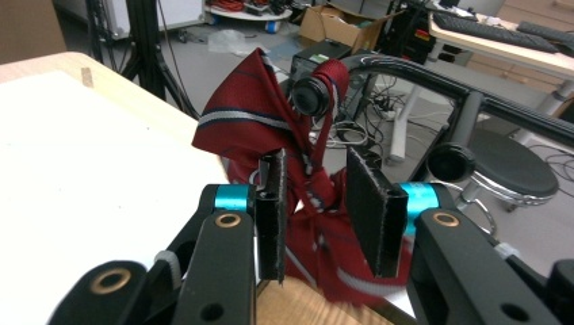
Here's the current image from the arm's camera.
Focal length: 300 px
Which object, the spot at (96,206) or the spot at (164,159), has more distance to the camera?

spot at (164,159)

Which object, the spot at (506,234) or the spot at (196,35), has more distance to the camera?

spot at (196,35)

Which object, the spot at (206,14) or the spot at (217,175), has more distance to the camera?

spot at (206,14)

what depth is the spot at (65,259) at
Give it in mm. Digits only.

228

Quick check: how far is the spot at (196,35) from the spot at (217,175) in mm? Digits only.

2348

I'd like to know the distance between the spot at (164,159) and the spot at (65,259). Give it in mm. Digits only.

132

